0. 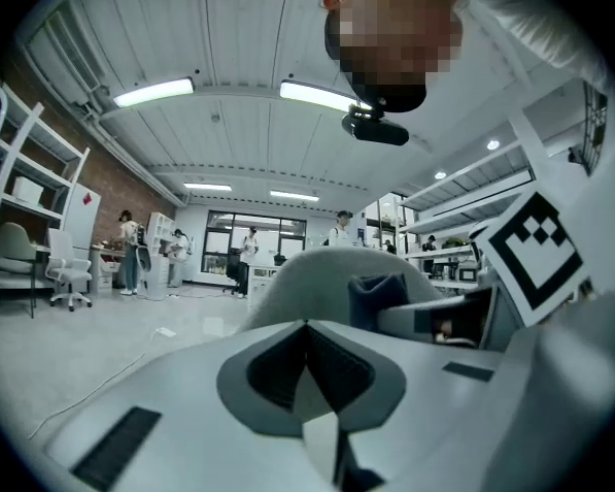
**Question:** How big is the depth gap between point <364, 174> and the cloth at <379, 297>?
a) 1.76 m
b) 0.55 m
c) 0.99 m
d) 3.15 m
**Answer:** d

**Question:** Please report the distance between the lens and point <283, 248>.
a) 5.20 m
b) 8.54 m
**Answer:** a

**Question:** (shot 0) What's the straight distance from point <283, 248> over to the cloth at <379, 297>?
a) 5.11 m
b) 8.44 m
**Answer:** a

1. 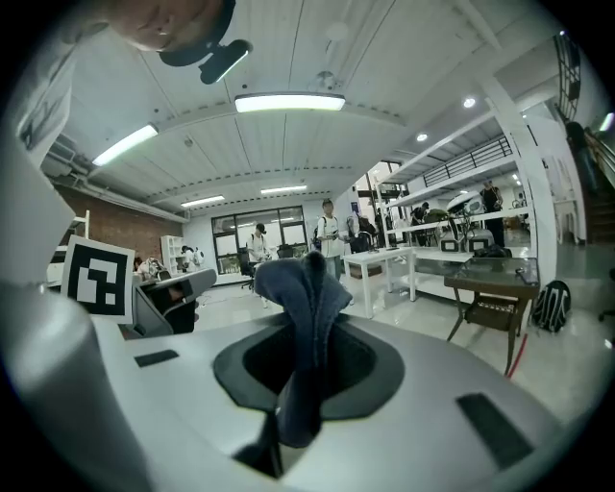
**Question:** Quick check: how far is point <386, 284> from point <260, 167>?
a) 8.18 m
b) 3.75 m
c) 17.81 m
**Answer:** b

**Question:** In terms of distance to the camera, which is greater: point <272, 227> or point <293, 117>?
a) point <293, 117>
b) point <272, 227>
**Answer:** b

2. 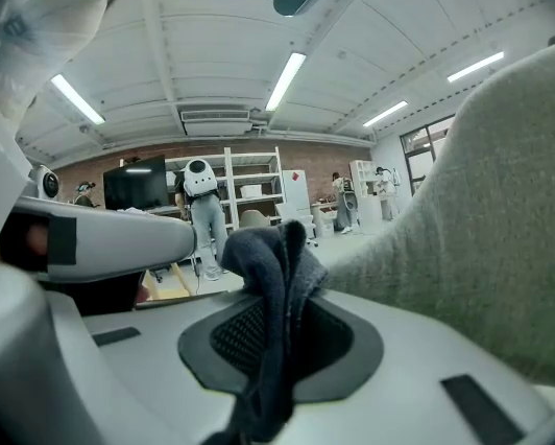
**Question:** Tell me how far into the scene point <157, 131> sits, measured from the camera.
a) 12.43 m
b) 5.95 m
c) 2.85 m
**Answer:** c

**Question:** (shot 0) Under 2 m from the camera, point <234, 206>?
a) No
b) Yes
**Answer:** a

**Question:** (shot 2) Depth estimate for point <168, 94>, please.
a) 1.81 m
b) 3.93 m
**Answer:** a

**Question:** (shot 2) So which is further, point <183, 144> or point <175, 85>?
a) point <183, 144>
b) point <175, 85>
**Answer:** a

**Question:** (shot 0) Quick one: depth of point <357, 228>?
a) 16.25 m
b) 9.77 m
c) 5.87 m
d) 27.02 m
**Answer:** c

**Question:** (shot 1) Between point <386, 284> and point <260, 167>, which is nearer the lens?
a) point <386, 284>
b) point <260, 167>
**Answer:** a

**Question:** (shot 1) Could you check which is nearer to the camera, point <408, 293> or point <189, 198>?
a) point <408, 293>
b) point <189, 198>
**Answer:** a

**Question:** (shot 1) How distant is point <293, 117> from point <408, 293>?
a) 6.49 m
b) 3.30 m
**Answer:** b

